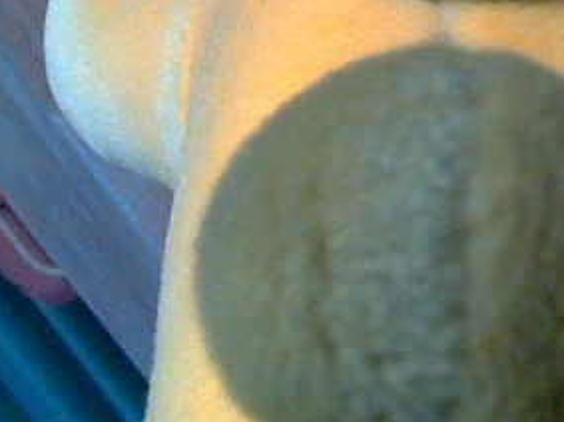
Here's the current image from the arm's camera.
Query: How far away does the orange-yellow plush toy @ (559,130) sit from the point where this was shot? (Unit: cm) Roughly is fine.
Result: 6
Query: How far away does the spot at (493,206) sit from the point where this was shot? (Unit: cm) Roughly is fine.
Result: 6
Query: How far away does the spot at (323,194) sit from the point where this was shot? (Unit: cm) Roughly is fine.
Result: 6
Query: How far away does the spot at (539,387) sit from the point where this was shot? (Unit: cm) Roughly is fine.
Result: 5
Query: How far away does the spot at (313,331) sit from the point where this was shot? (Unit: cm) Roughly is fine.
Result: 6
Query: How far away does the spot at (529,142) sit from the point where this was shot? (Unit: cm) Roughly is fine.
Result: 6
